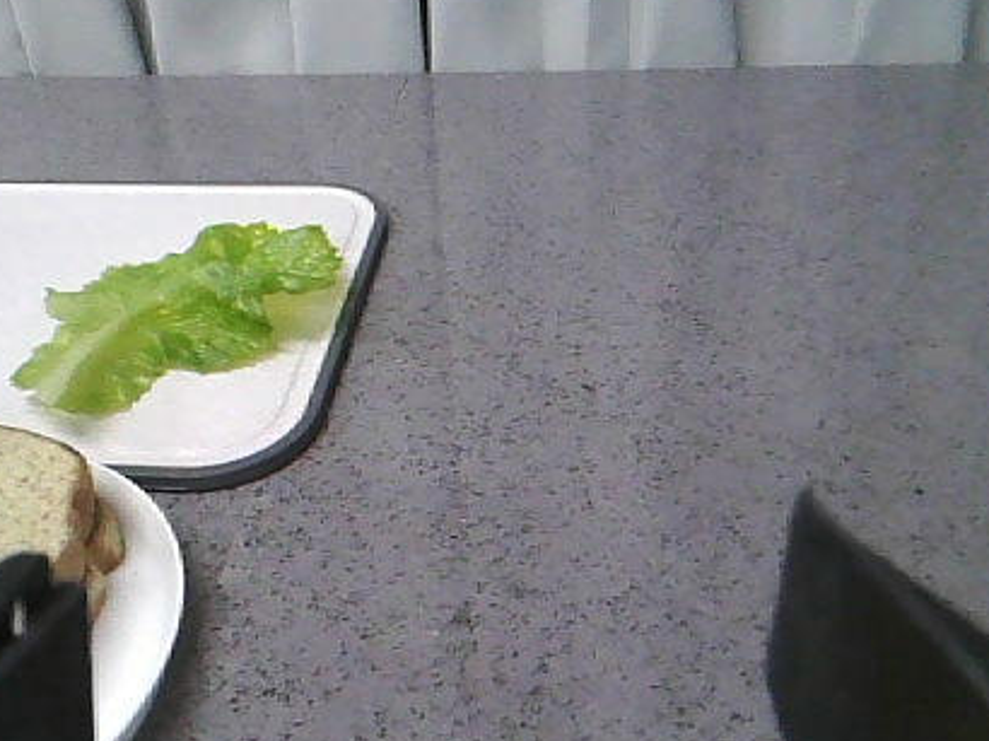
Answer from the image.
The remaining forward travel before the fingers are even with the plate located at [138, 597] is 0.22 m.
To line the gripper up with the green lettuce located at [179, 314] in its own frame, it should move 0.10 m to the left and 0.11 m down.
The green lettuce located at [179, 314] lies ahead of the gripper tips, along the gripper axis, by 0.38 m.
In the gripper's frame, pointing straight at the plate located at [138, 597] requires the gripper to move down.
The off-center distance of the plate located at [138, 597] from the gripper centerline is 0.09 m to the left.
